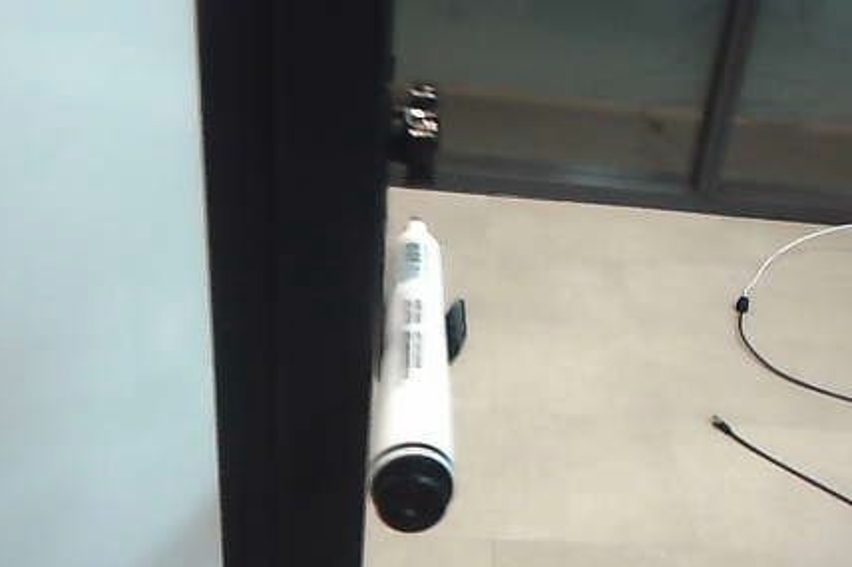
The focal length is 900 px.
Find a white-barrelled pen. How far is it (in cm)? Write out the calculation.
Pixel: (415, 388)
Endpoints: (379, 372), (451, 378)
Size in pixels = sqrt((451 - 379)**2 + (378 - 372)**2) = 72 px
Real size ~ 1.5 cm
Distance = focal length * real size / size in pixels = 900 * 1.5 / 72 = 18.8 cm
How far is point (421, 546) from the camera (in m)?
1.296
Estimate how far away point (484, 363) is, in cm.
170.8
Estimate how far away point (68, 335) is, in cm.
20.6
